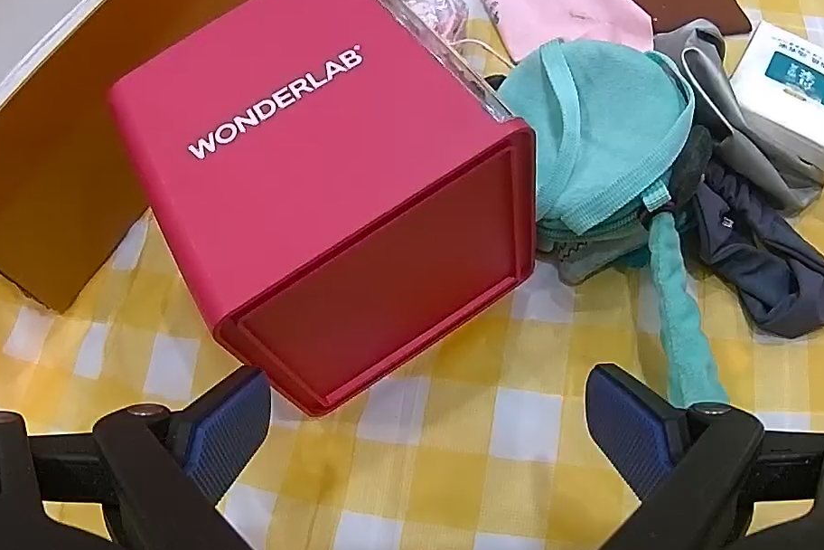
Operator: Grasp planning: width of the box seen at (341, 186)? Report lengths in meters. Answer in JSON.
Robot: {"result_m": 0.114}
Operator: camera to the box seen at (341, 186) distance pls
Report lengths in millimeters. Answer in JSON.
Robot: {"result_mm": 204}
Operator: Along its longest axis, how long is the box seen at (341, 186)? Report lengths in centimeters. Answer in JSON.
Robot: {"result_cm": 16.1}
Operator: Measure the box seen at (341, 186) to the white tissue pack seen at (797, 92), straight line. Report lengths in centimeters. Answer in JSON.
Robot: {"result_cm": 23.7}
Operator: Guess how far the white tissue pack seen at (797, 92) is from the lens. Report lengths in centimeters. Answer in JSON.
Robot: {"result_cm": 29.7}
